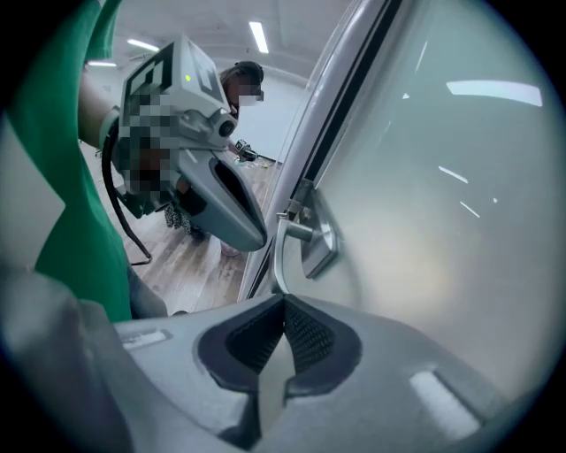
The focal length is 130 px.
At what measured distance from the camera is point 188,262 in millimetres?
1044

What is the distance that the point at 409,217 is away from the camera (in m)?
0.07

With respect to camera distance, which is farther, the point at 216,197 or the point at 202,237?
the point at 202,237

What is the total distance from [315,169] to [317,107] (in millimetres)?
109

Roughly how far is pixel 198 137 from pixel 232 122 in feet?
0.13

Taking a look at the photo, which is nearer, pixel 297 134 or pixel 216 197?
pixel 216 197

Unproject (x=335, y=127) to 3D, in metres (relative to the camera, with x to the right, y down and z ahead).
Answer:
(0.084, -0.163, 0.186)

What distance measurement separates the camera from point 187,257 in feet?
3.51

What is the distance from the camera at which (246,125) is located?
3116 millimetres

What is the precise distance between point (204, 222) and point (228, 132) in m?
0.10

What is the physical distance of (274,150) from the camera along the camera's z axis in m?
3.58

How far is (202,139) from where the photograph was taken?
0.10 m

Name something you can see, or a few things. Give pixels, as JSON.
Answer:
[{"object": "door handle", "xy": [279, 252]}]

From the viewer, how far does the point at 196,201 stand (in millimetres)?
94

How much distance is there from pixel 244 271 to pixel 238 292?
0.20m

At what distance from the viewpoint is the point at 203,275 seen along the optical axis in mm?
1017

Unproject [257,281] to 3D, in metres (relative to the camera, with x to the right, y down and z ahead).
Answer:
(-0.116, 0.237, 0.538)

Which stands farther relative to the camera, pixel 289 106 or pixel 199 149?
pixel 289 106
